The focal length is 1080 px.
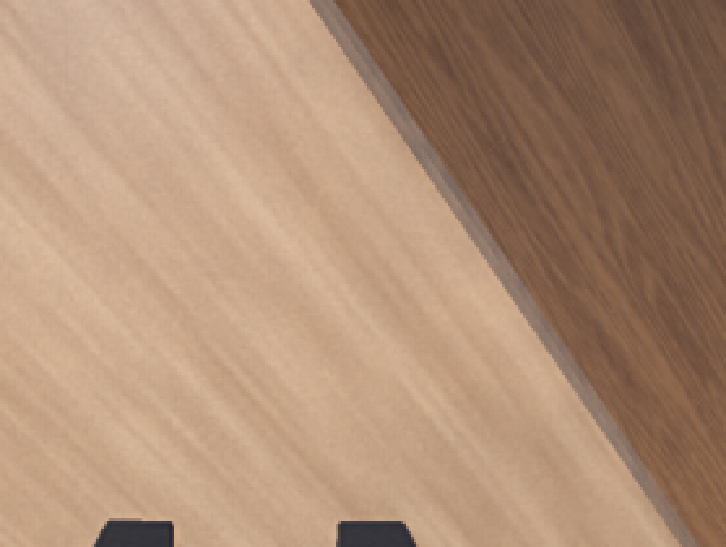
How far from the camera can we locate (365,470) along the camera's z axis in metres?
0.245

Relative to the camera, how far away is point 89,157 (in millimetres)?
204

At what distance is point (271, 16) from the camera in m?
0.197

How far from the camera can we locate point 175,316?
8.71 inches

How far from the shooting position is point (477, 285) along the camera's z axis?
0.227 metres
